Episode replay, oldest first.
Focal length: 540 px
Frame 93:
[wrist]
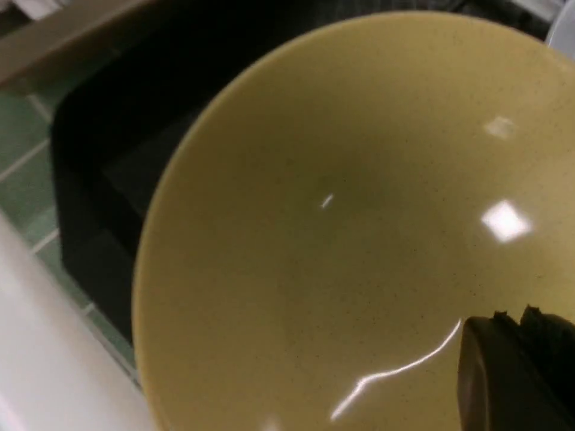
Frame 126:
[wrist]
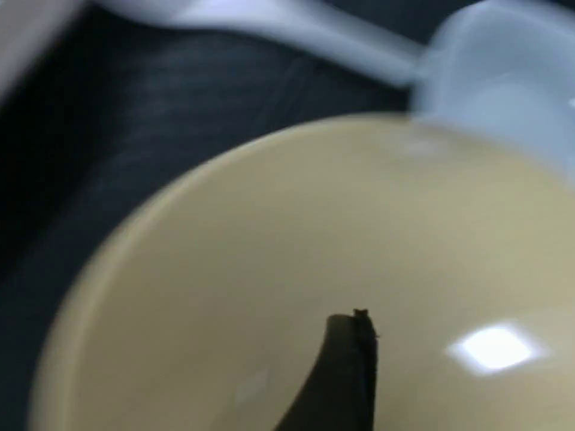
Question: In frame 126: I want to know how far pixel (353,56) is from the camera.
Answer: I'd estimate 25.7 centimetres.

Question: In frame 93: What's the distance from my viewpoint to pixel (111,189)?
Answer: 28.6 centimetres, roughly.

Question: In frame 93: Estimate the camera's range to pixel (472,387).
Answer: It's about 10.6 centimetres away.

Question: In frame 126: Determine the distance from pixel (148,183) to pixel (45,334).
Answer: About 7.2 centimetres, straight-line.

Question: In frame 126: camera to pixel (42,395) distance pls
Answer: 21.6 centimetres or so.

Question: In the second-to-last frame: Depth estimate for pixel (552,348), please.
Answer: It's about 9.8 centimetres away.

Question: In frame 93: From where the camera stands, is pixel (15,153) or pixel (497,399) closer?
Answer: Pixel (497,399) is closer.

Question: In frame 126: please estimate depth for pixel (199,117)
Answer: It's roughly 23.6 centimetres from the lens.

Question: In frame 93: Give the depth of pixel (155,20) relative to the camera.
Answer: Roughly 29.2 centimetres from the viewpoint.

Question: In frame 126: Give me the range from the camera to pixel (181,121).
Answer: About 23.4 centimetres from the camera.

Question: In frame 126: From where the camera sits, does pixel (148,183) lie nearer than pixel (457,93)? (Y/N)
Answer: Y

